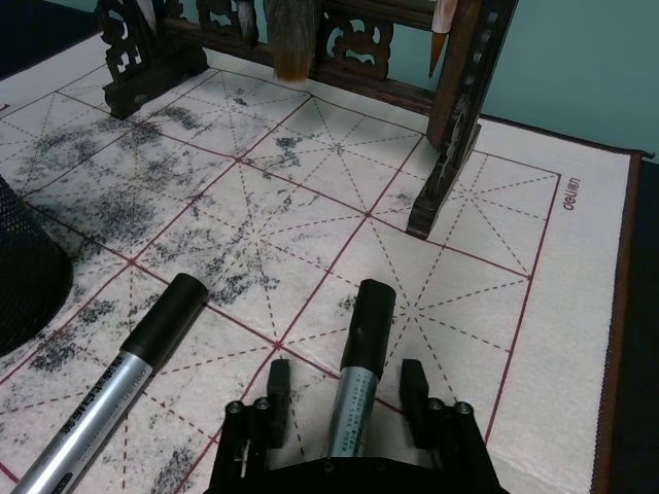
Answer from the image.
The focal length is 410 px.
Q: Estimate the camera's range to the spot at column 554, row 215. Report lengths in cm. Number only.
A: 25.1
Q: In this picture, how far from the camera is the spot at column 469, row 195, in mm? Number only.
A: 264
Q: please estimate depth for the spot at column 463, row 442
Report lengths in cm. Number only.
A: 13.4
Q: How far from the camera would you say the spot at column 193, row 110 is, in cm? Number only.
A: 32.6
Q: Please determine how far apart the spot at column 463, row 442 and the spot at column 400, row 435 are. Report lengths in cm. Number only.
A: 4.3
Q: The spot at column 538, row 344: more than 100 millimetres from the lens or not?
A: yes
